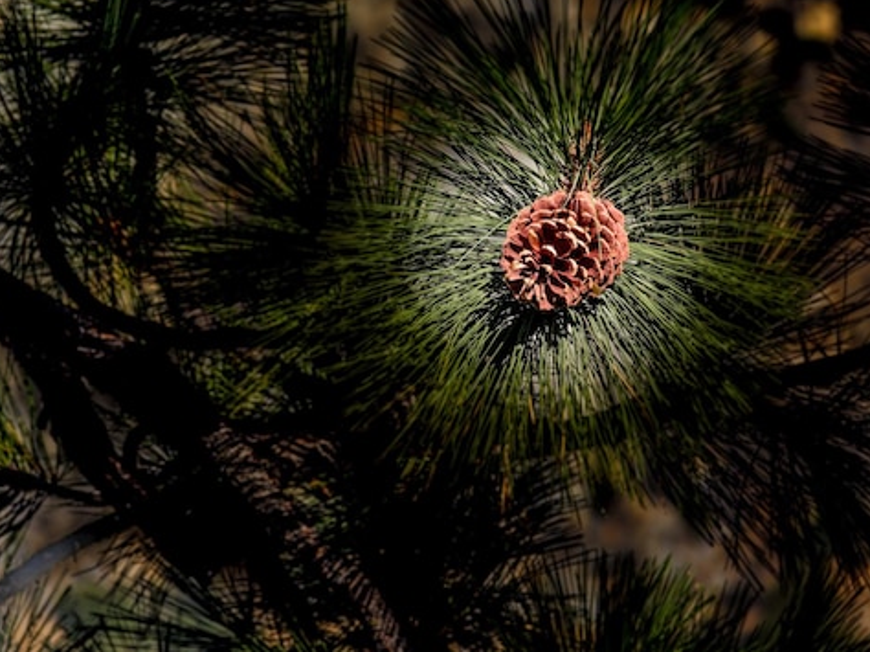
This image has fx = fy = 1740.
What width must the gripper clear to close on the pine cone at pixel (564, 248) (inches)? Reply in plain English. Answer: Measured across, the pine cone at pixel (564, 248) comes to 3.5 in.
